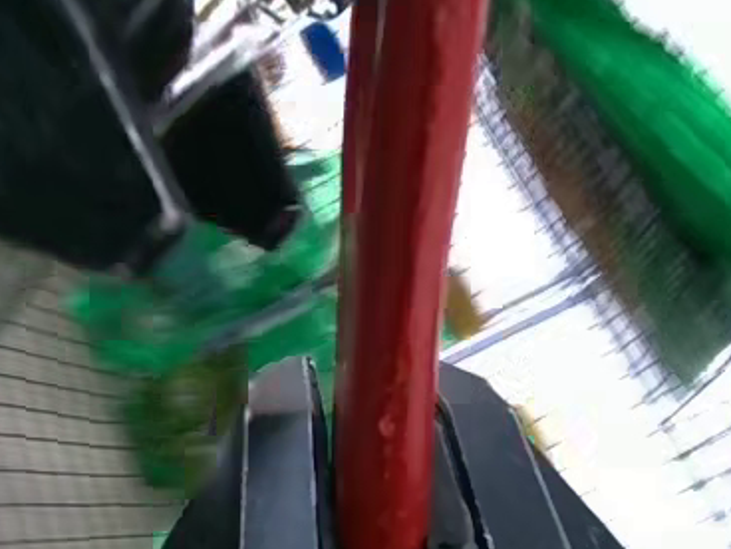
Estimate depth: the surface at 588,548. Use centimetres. That's 6.7 cm.
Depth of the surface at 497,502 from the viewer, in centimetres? Looks like 6.9 cm.
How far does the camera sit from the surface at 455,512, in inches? Depth: 2.7 in.
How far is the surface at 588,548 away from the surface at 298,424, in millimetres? About 27 mm apart.
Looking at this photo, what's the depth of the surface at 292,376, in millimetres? I'd say 82 mm.
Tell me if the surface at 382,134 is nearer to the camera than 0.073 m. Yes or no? Yes
